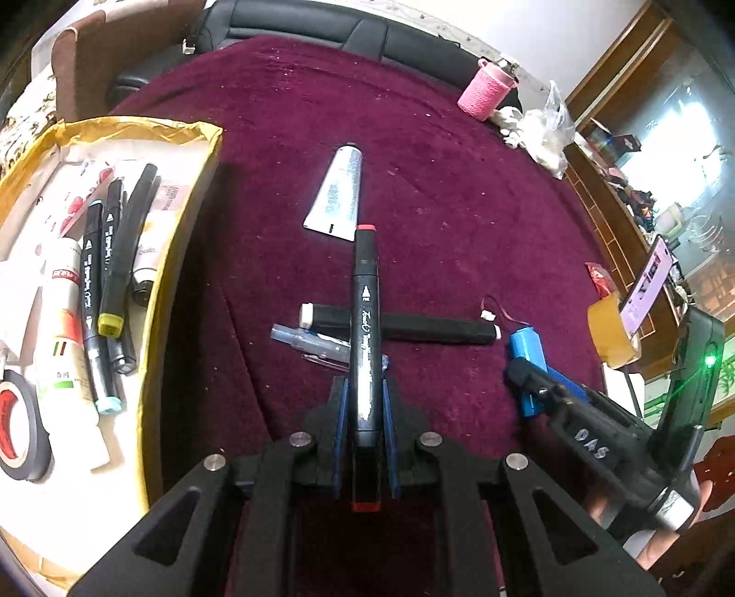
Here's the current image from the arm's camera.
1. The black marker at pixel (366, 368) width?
0.5 inches.
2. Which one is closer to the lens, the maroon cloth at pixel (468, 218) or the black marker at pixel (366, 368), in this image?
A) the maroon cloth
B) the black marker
B
